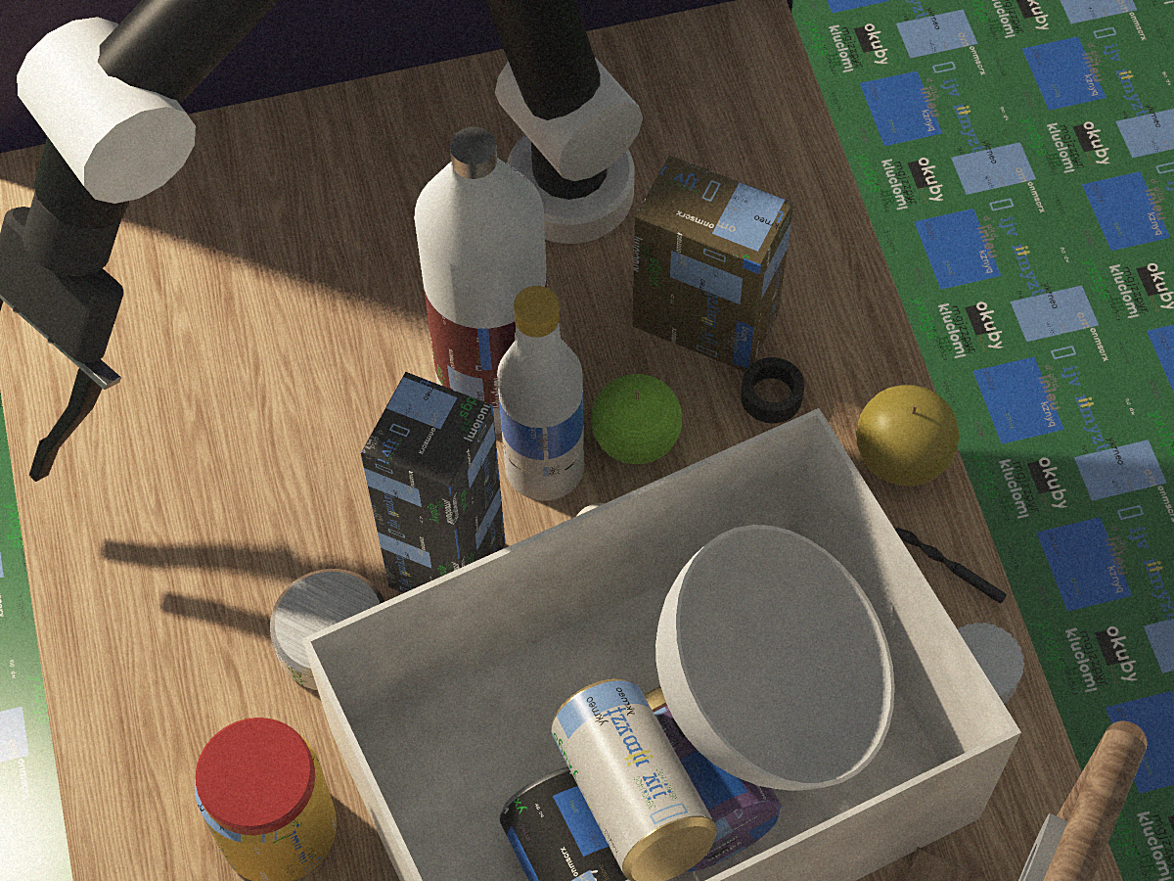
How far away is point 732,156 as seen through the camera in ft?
5.827

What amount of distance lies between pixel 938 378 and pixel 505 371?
1245 millimetres

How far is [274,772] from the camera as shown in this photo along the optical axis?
4.613ft

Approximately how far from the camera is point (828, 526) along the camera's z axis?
1.546 meters

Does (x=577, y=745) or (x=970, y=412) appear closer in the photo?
(x=577, y=745)

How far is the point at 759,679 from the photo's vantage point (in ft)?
4.863

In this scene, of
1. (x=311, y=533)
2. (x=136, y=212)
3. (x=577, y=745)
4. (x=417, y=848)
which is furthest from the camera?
(x=136, y=212)

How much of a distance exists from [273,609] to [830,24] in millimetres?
1612

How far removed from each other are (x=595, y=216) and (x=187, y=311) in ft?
1.084

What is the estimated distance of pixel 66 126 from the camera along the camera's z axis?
51.91 inches

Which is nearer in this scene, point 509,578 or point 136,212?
point 509,578

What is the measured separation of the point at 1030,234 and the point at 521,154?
3.887 feet

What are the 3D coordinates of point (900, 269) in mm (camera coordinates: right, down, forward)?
(394, -215, 2724)

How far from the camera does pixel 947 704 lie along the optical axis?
1459 mm

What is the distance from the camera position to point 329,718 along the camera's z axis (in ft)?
4.869

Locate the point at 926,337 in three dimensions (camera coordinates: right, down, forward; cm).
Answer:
(42.0, -12.8, 267.7)

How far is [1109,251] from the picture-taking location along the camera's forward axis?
2.735 m
